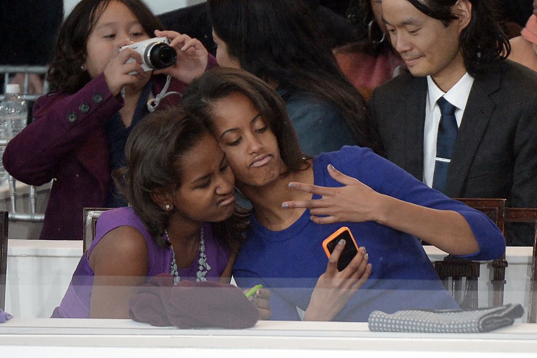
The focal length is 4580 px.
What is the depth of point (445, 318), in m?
10.184
